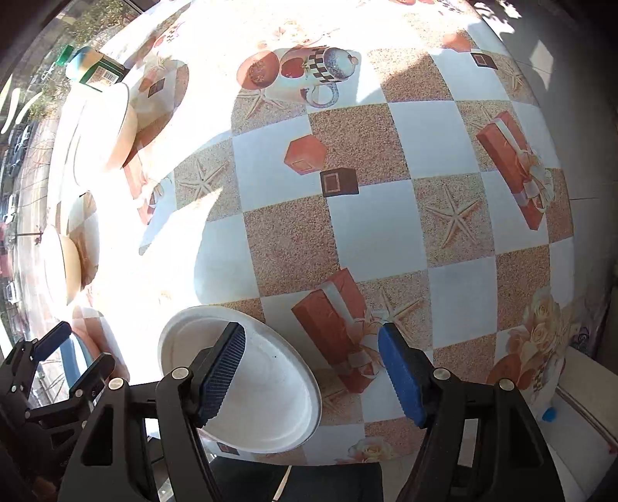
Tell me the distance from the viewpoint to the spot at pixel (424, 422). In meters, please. 0.057 metres
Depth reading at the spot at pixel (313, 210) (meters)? 0.191 metres
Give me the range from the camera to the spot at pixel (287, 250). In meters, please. 0.199 metres
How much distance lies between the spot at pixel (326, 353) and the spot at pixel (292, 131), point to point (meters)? 0.201 metres
